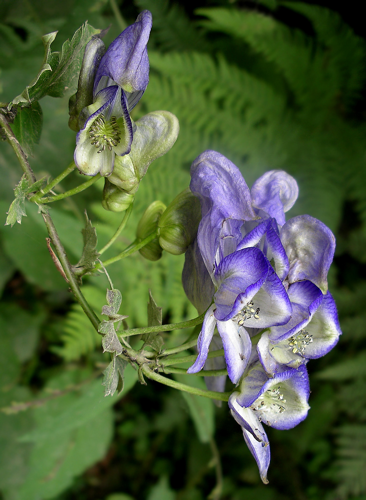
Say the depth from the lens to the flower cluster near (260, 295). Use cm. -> 14.5 centimetres
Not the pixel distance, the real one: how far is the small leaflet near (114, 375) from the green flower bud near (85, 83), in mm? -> 68 millimetres
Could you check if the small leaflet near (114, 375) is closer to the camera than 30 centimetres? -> yes
